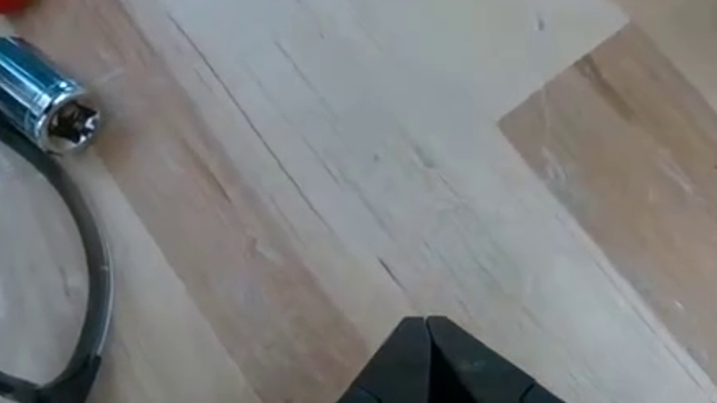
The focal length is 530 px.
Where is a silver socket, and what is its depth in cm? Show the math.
Location: (31, 92)
Edge pixels: (10, 123), (56, 65)
Size in pixels = √((56 - 10)² + (123 - 65)²) = 74 px
True size ≈ 1.8 cm
Distance = focal length × true size / size in pixels = 530 × 1.8 / 74 = 12.9 cm
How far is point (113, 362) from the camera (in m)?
0.134
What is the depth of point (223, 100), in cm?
14.1
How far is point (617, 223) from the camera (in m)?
0.127
